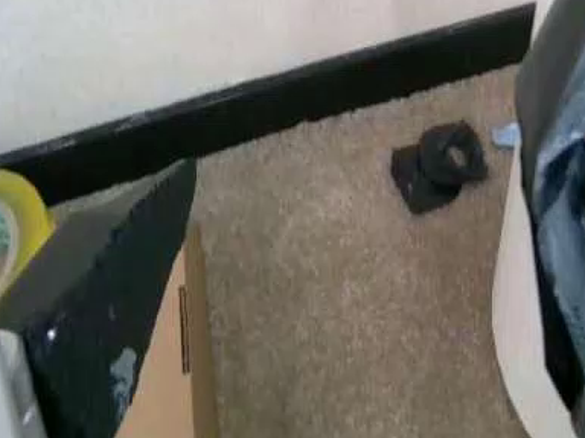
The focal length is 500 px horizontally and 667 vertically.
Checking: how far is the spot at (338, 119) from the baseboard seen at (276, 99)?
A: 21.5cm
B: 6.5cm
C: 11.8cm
B
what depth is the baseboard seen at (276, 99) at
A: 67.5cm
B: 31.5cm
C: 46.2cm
C
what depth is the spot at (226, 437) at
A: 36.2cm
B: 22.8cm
A
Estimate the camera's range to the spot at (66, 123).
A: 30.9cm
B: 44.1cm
B
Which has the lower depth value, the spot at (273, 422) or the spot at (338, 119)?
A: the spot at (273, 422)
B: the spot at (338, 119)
A
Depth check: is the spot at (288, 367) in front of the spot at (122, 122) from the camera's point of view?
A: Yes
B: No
A
